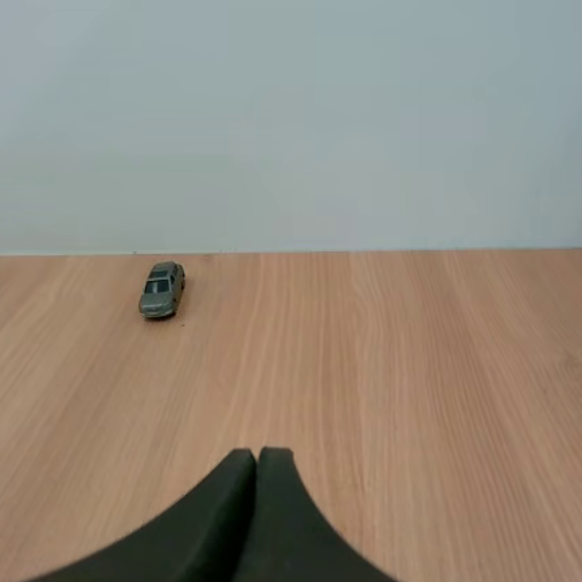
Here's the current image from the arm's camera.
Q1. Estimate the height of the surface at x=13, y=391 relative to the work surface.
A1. 0.0 cm

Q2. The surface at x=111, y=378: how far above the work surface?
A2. 0.0 cm

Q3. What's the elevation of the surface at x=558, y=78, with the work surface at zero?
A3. 14.6 cm

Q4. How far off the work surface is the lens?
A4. 22.1 cm

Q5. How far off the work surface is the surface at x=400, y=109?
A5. 12.5 cm

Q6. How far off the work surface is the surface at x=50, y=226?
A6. 2.9 cm

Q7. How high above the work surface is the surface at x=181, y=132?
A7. 11.0 cm

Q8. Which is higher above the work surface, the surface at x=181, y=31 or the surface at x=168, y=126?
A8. The surface at x=181, y=31

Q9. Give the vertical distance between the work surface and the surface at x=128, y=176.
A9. 7.5 cm

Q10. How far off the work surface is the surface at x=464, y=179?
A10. 6.6 cm

